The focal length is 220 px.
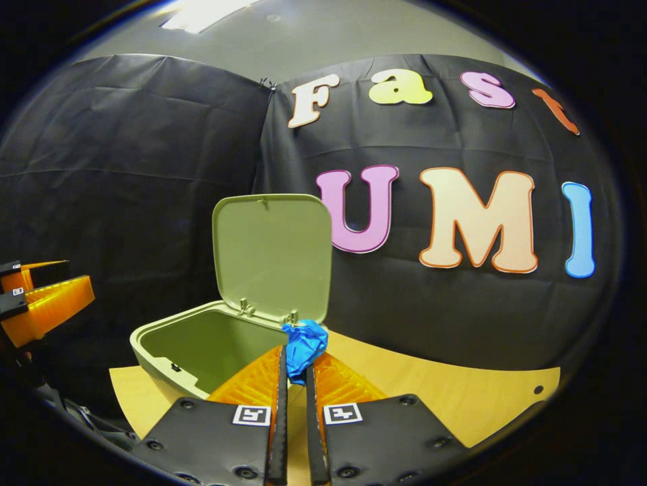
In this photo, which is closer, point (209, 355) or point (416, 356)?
point (209, 355)

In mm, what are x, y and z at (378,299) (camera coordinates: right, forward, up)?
(178, 666, -195)

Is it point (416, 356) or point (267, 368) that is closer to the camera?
point (267, 368)

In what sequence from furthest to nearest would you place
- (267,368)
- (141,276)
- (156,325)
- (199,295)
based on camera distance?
(199,295) > (141,276) > (156,325) > (267,368)

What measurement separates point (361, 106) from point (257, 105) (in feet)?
1.903

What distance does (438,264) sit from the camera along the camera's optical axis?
0.551 meters

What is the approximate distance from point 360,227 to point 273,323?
1.589ft

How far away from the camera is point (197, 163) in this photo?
73.8 centimetres

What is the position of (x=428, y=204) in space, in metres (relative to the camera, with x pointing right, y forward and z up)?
(0.295, 0.566, 0.128)

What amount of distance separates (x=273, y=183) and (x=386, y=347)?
33.18 inches

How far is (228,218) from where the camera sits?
29.1cm

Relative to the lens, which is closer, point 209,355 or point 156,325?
point 156,325

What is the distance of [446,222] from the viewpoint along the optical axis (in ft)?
1.763

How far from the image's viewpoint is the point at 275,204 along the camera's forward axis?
0.878 ft

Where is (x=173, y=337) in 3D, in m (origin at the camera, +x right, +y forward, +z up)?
(-0.194, 0.216, -0.138)

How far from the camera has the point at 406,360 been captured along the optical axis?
0.563 meters

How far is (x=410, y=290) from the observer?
0.603 meters

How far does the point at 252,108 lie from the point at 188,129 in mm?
370

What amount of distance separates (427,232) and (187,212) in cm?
83.1

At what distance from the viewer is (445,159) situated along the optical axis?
0.527 m

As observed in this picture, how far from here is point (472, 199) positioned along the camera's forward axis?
49.0 cm

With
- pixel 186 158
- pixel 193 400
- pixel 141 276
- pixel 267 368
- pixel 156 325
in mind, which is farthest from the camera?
pixel 186 158

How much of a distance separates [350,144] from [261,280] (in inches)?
24.49
